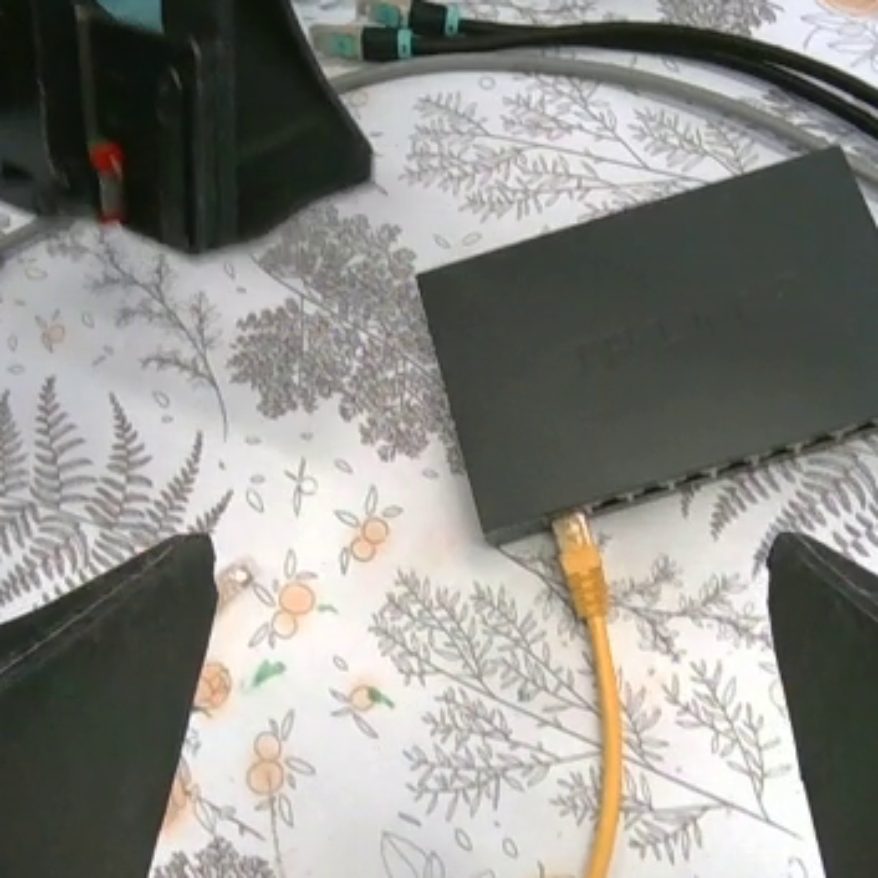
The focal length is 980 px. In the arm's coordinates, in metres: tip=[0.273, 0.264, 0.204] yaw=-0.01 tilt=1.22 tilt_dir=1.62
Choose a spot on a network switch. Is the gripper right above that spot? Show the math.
Network switch: pixel (685, 337)
Spot straight below the gripper: (586, 682)
Gap right in the image: about 0.038 m
Gap up in the image: about 0.111 m
Image right, in the arm's axes = (cos(yaw), sin(yaw)) = (cos(-0.01), sin(-0.01)) = (1.000, -0.010)
Image up, in the arm's axes = (-sin(yaw), cos(yaw)) = (0.010, 1.000)
Move = gap right * image right + gap up * image up = 0.038 * (1.000, -0.010) + 0.111 * (0.010, 1.000) = (0.039, 0.111) m
Target = tip + move = (0.273, 0.264) + (0.039, 0.111) = (0.312, 0.375) m
Length of the move = sqrt(0.039^2 + 0.111^2) = 0.118 m
Lined up (within 0.02 m)? 0.118 >= 0.02, so no
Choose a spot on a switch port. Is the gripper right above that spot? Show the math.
Switch port: pixel (565, 513)
Spot straight below the gripper: (586, 682)
Gap right in the image: about -0.005 m
Gap up in the image: about 0.053 m
Image right, in the arm's axes = (cos(yaw), sin(yaw)) = (cos(-0.01), sin(-0.01)) = (1.000, -0.010)
Image up, in the arm's axes = (-sin(yaw), cos(yaw)) = (0.010, 1.000)
Move = gap right * image right + gap up * image up = -0.005 * (1.000, -0.010) + 0.053 * (0.010, 1.000) = (-0.004, 0.053) m
Target = tip + move = (0.273, 0.264) + (-0.004, 0.053) = (0.269, 0.317) m
Length of the move = sqrt((-0.004)^2 + 0.053^2) = 0.053 m
Lined up (within 0.02 m)? 0.053 >= 0.02, so no
